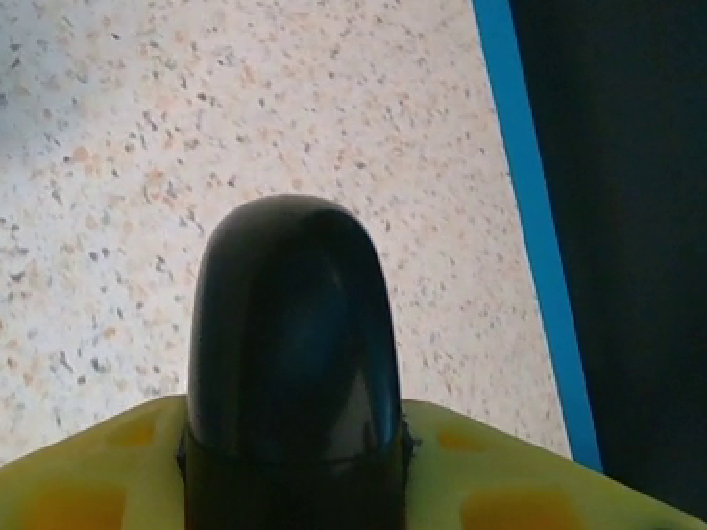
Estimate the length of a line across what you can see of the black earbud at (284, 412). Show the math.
Physical span ≈ 1.9 cm
Endpoints: (189, 412), (400, 412)
Span in pixels = 400 - 189 = 211 px
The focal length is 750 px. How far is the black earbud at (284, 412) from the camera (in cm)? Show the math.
Depth = focal length · physical span / span in pixels = 750 · 1.9 / 211 = 6.8 cm
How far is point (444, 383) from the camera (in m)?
0.285
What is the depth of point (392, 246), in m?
0.263
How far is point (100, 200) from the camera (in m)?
0.166
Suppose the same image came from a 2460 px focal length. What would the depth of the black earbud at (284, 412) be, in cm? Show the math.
Depth = focal length · physical span / span in pixels = 2460 · 1.9 / 211 = 22.2 cm
